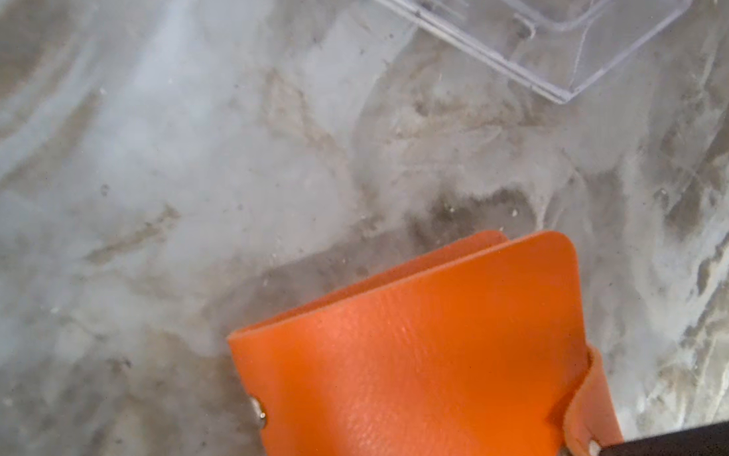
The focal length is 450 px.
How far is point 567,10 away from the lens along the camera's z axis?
4.94 inches

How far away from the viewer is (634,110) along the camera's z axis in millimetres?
129

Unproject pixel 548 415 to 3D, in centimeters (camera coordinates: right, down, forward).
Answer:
(4.1, 3.9, 9.3)

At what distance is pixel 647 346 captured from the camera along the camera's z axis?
0.122 m

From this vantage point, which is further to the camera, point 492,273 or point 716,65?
point 716,65

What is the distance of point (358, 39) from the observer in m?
0.108

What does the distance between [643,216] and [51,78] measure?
0.469 feet

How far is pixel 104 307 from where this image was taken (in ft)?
0.283

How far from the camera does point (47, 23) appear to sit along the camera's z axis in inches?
3.58

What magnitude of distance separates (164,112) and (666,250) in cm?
13.4

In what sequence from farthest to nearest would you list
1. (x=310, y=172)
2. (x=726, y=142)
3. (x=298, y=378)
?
(x=726, y=142) > (x=310, y=172) > (x=298, y=378)

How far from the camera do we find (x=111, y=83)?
0.303 ft

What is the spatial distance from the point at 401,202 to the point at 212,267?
0.044m

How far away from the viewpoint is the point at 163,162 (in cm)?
9.3

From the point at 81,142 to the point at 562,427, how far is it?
113mm

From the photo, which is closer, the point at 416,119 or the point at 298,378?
the point at 298,378

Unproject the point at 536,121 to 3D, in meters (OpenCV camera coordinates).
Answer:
(0.044, -0.024, 0.120)
